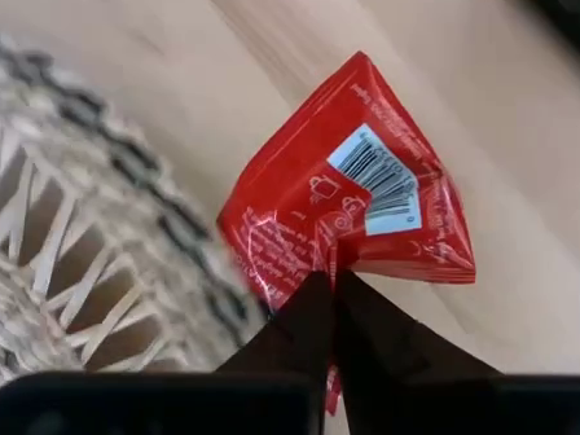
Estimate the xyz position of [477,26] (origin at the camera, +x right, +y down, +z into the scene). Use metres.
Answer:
(0.072, -0.074, 0.160)

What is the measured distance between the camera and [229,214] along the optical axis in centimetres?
12.0

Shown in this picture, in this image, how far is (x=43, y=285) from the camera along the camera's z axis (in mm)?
167

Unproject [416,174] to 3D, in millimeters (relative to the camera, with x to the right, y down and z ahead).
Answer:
(31, -11, 102)

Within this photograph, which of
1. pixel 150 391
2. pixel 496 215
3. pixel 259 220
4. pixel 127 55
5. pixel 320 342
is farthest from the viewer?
pixel 127 55

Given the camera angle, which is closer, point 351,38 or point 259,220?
point 259,220

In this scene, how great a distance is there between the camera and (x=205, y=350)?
0.519ft

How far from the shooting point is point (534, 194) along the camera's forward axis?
0.153 m

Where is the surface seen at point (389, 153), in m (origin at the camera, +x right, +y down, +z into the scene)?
(0.024, -0.016, 0.102)

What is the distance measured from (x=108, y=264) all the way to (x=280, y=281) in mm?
88

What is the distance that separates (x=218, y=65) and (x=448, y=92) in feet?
0.300

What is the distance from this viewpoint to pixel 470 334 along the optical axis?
0.496 ft

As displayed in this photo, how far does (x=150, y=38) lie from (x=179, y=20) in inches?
0.55

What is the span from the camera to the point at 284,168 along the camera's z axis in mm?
111

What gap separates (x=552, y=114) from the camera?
0.507 feet

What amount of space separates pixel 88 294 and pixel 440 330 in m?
0.136

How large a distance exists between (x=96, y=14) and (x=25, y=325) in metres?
0.132

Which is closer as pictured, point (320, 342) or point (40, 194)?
point (320, 342)

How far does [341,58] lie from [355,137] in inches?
2.98

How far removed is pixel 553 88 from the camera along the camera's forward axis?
0.509 ft

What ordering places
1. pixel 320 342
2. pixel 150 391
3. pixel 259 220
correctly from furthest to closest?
pixel 259 220 > pixel 320 342 > pixel 150 391

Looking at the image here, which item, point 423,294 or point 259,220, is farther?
point 423,294

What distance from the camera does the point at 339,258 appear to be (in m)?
0.108
